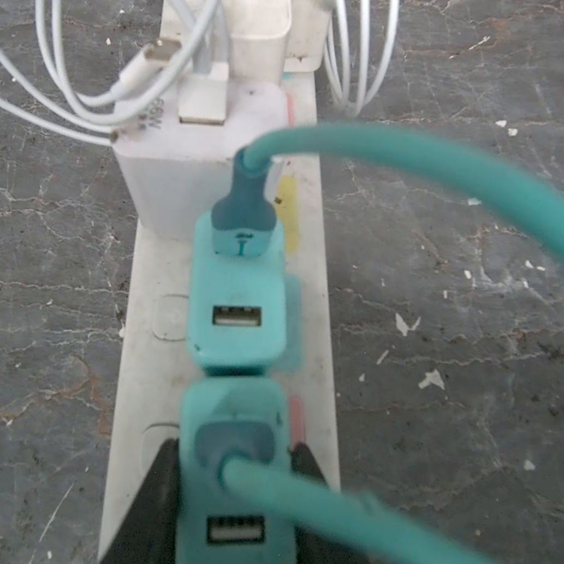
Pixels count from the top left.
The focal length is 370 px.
how far forward along the gripper's pointing direction is the long white plastic power strip relative to the finger tips
[cm]
I'd say 4 centimeters.

Is the long white plastic power strip located on the left relative to the gripper in this image? Reply YES or NO.
YES

